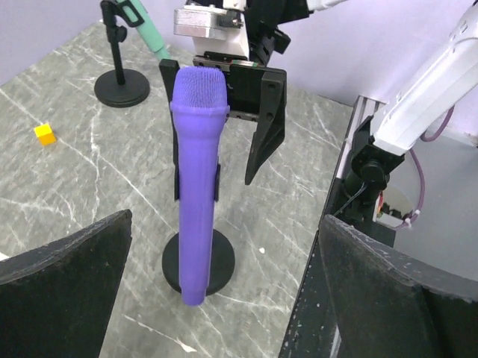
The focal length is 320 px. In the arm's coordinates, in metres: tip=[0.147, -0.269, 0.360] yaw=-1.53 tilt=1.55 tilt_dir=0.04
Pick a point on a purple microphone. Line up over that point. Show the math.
Purple microphone: pixel (200, 108)
Going straight down, the gripper lands at: (207, 356)
Offset right in the image ≈ -0.021 m
Offset up in the image ≈ 0.122 m
Image right, in the arm's axes = (cos(yaw), sin(yaw)) = (cos(-1.53), sin(-1.53)) = (0.041, -0.999)
Image up, in the arm's axes = (-sin(yaw), cos(yaw)) = (0.999, 0.041)
Move = offset right × image right + offset up × image up = -0.021 × (0.041, -0.999) + 0.122 × (0.999, 0.041) = (0.121, 0.026) m
New position = tip + move = (0.147, -0.269) + (0.121, 0.026) = (0.268, -0.243) m
Distance to move = √(0.121² + 0.026²) = 0.124 m
Lined up already (within 0.02 m)? 0.124 ≥ 0.02, so no
